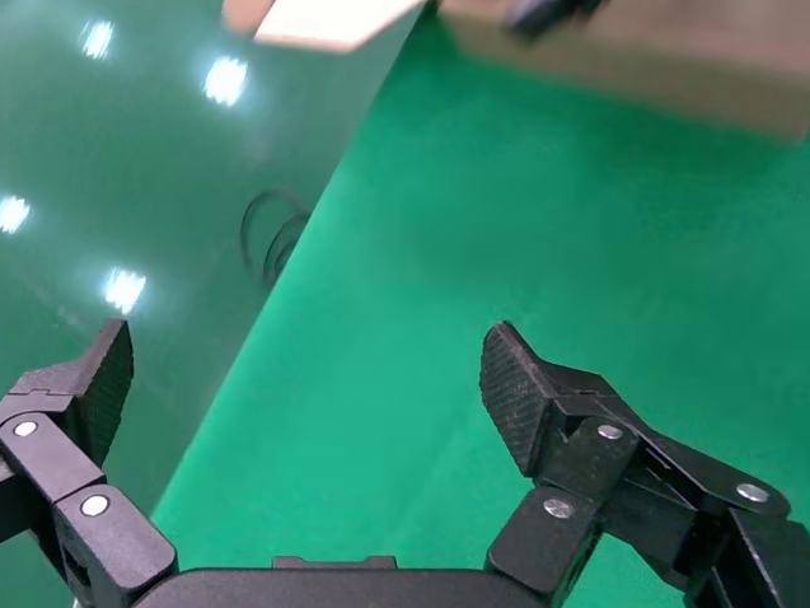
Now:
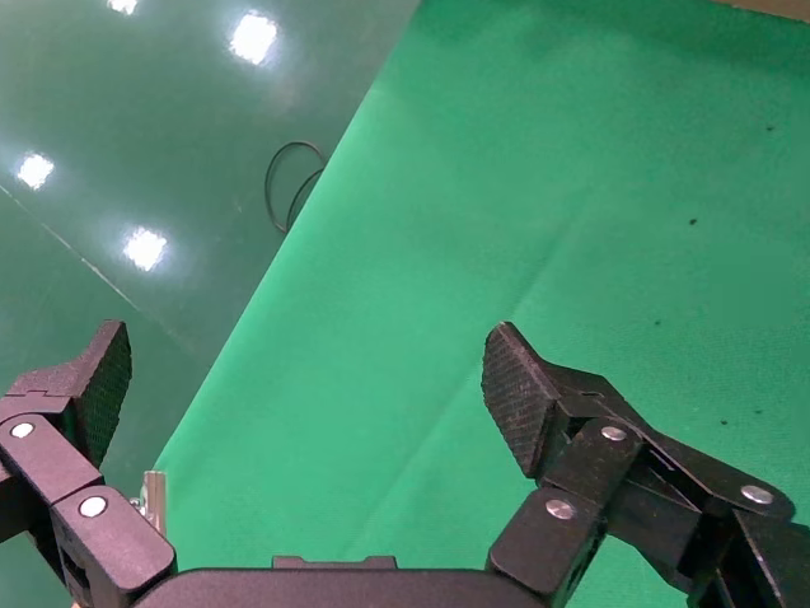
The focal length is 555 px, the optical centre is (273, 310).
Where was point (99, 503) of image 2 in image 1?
on the gripper
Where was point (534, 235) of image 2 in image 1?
[505, 303]
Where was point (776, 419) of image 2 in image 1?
hidden
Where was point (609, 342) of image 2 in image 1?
hidden
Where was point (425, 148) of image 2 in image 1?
[397, 216]
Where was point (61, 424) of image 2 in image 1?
on the gripper
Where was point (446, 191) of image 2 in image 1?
[419, 259]
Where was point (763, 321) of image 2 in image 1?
[721, 387]
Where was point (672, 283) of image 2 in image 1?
[636, 350]
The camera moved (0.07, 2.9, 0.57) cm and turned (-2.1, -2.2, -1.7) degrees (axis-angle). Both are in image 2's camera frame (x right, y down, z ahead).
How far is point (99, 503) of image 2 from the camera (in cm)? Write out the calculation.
Same point in image 1: it moves with the camera, so can't triangulate
Estimated depth ≈ 8.6 cm
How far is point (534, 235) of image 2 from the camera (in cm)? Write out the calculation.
Same point in image 1: (505, 303)
Lens distortion: small
Without the rotation = (505, 303) rotated by (2.1, 2.2, 1.7) degrees = (531, 290)
Parallax in y = 290 − 235 = 55 px
Pixels from centre = 290 − 310 = -20 px
Depth = (focal length × move down − pixels from centre × move ahead) ÷ parallax = (555 × 2.9 − (-20) × 0.57) ÷ 55 = (1609.5 − (-11.4)) ÷ 55 = 1620.9 ÷ 55 = 29.5 cm
